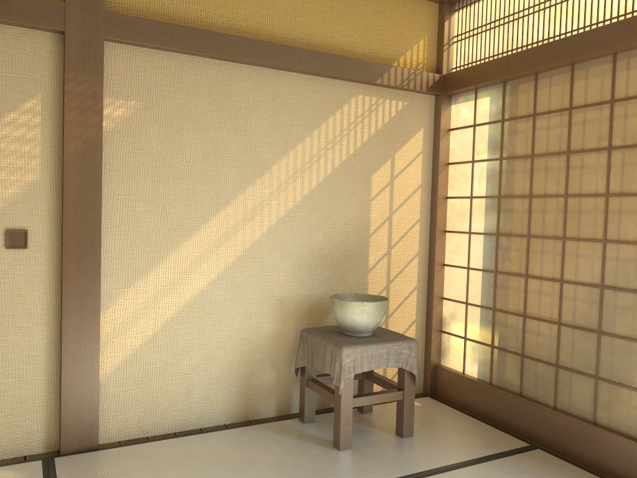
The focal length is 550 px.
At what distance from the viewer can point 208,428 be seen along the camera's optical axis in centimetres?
337

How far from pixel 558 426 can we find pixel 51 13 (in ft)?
11.7

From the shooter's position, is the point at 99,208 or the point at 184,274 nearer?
the point at 99,208

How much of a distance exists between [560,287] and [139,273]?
8.01 ft

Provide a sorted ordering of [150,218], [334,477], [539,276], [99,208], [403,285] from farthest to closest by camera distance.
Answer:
[403,285]
[539,276]
[150,218]
[99,208]
[334,477]

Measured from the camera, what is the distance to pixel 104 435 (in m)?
3.11

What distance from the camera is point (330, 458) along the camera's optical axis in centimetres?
299

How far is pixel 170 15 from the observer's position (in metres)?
3.15

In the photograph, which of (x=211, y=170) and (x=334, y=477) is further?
(x=211, y=170)

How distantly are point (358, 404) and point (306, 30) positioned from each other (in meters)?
2.35

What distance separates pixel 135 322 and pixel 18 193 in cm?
92

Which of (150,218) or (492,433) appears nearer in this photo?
(150,218)

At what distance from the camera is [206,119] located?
3286 millimetres

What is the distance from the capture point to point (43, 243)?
291 cm

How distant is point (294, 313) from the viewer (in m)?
3.63

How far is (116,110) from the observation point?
9.98 ft

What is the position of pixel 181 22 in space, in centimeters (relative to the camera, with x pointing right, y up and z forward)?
(-79, 125, 318)

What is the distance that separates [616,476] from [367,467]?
1.29 metres

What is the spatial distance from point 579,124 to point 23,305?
126 inches

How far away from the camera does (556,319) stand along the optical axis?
3.26 metres

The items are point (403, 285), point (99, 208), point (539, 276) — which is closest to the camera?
point (99, 208)

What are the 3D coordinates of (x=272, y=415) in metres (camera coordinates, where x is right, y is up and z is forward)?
(-0.30, -1.15, 3.60)

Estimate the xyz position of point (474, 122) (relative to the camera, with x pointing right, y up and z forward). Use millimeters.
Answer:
(1090, 813, 3845)
